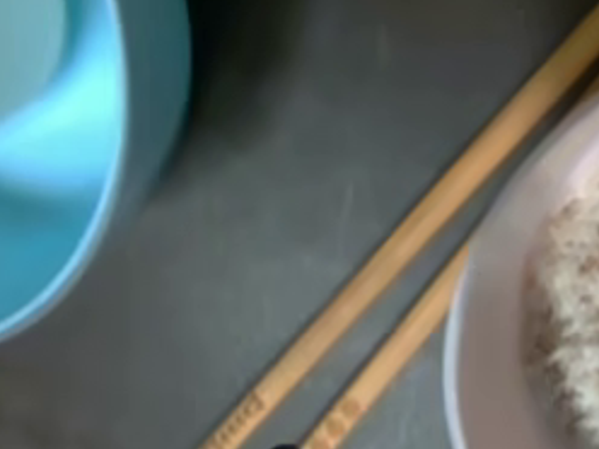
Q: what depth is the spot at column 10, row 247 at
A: I'd estimate 192mm.
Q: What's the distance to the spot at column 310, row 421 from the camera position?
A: I'd estimate 198mm.
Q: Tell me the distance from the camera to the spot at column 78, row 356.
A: I'd say 217mm.
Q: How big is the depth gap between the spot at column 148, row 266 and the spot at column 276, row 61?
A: The spot at column 148, row 266 is farther by 27mm.
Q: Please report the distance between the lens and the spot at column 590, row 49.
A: It's about 148mm away.
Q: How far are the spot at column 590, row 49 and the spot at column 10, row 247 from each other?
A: Best guess: 134mm.
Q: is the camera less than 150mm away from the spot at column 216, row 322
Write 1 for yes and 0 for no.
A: 0
